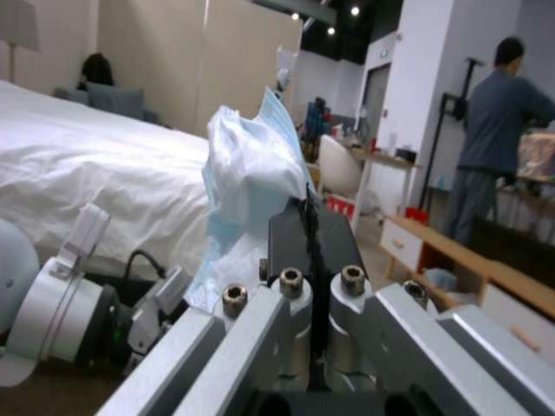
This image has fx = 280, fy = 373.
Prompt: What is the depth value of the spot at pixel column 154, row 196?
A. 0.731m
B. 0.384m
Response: A

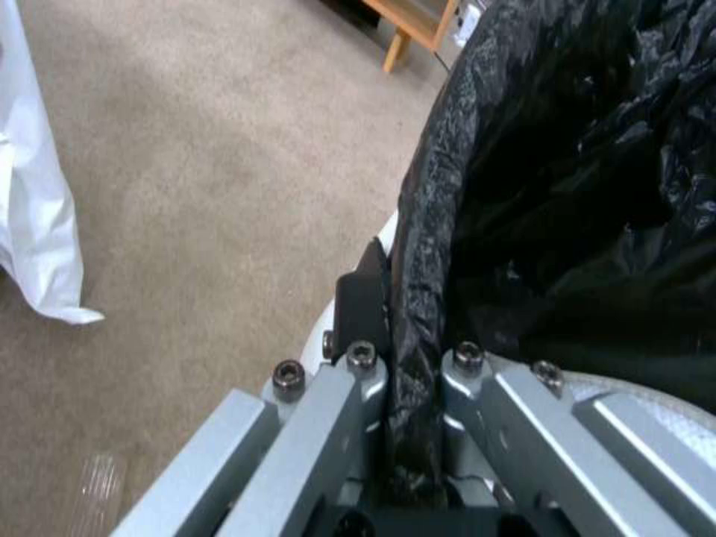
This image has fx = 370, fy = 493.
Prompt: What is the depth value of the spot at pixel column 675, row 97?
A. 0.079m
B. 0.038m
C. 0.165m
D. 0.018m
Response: C

